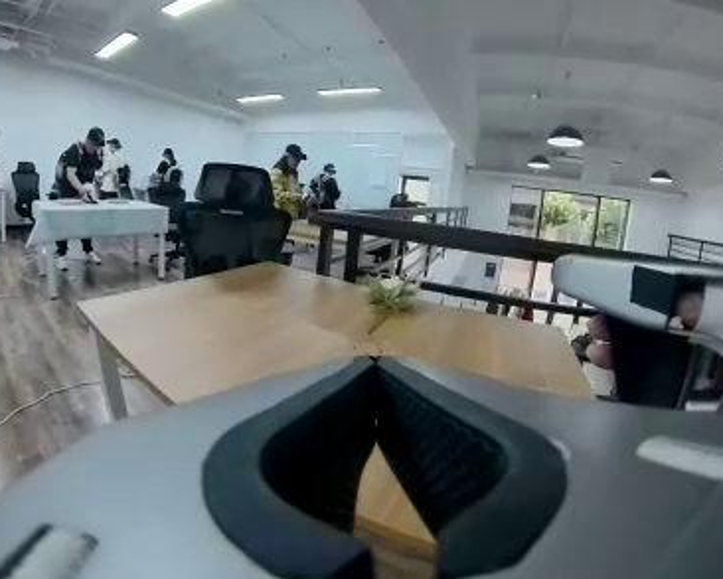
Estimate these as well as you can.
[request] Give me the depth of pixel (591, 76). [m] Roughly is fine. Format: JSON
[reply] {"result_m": 3.31}
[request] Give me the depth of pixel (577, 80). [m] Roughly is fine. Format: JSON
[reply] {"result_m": 3.53}
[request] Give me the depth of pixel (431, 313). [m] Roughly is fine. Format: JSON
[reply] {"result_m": 0.98}
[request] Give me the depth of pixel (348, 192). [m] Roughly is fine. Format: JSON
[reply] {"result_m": 5.73}
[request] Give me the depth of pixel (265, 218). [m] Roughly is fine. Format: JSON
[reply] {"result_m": 1.28}
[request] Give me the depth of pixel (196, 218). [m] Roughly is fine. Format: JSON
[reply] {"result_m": 1.18}
